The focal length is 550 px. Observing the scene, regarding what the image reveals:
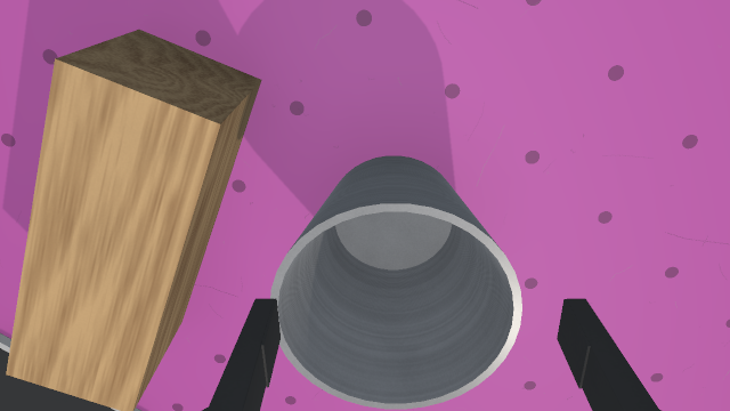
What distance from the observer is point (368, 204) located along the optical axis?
177mm

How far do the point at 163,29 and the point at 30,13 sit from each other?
5.7 centimetres

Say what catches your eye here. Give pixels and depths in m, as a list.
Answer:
- block [123, 211]: 0.196 m
- cup [396, 291]: 0.261 m
- phone [34, 394]: 0.316 m

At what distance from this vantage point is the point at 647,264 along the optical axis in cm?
27.1

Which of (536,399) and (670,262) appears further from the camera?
(536,399)

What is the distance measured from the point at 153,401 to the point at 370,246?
171mm

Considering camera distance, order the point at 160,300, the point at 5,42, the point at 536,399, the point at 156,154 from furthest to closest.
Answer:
the point at 536,399, the point at 5,42, the point at 160,300, the point at 156,154

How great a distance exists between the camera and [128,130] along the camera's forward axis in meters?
0.183

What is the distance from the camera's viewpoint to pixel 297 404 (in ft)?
1.057

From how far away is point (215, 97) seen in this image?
199 millimetres

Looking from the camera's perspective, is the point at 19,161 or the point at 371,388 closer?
the point at 371,388

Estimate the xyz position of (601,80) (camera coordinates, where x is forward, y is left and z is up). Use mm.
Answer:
(233, -101, 53)

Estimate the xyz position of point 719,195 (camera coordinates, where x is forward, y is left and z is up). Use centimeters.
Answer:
(25.4, -16.5, 0.5)

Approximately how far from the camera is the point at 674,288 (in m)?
0.277

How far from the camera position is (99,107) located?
0.589 feet

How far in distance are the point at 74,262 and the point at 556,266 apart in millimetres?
217

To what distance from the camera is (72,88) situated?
17.7cm

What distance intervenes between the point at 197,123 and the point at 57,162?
53 millimetres
